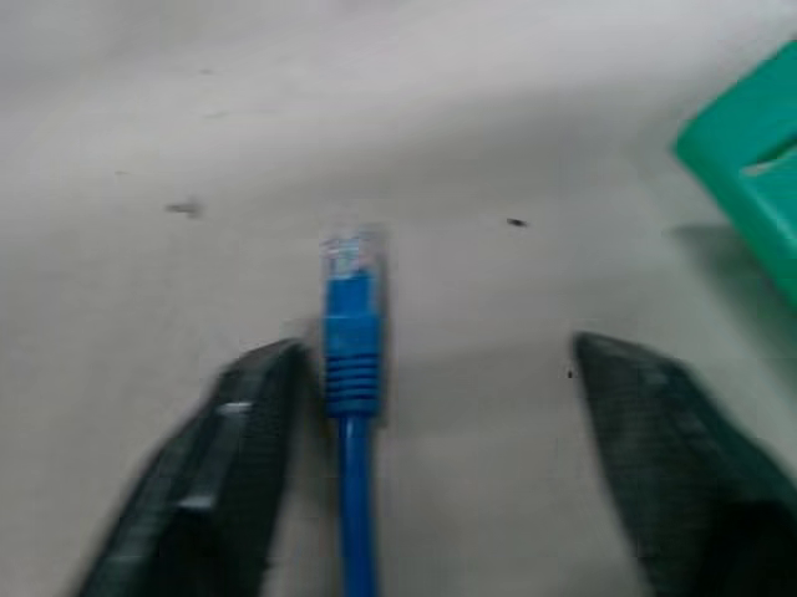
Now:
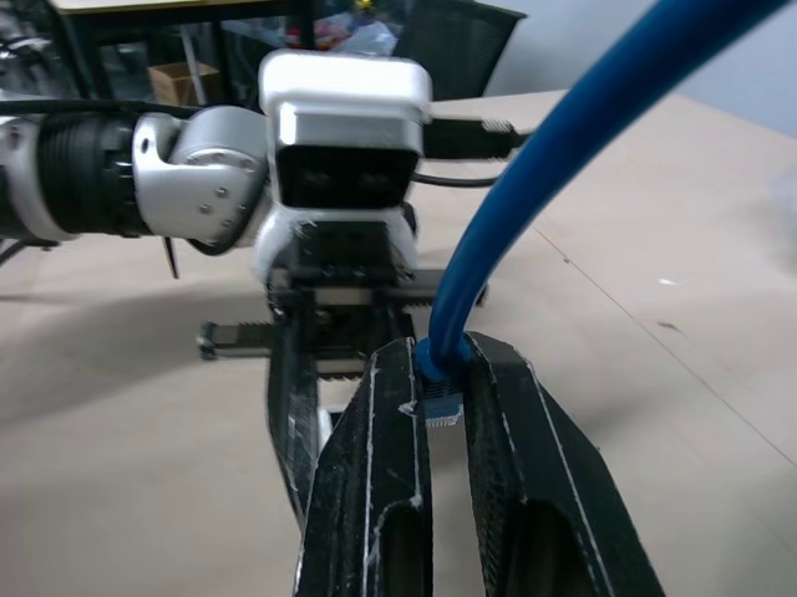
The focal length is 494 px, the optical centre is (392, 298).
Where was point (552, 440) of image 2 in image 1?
on the gripper
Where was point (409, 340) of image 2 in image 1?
on the gripper
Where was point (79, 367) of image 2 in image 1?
out of view
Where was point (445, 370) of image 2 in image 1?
on the gripper
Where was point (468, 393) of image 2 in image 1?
on the gripper
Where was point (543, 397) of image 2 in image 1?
on the gripper
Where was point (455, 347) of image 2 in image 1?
on the gripper
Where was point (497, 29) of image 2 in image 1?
out of view
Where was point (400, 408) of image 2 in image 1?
on the gripper
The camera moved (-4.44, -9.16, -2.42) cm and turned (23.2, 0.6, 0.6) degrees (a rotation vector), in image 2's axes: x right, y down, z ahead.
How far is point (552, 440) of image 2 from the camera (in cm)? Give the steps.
Same point in image 1: it moves with the camera, so can't triangulate
Depth by eye ≈ 6.5 cm
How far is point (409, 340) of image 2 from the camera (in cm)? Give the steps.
Same point in image 1: it moves with the camera, so can't triangulate
Depth by eye ≈ 8.9 cm
